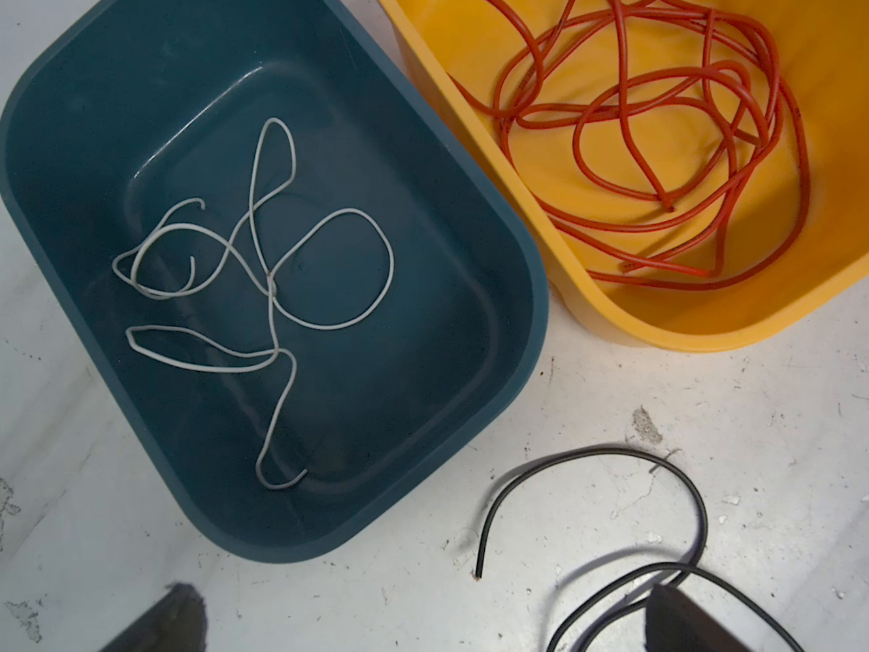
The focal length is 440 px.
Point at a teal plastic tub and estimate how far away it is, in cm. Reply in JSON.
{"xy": [98, 98], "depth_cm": 22.0}
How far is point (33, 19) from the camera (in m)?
0.284
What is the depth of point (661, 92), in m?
0.229
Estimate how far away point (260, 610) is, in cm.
22.5
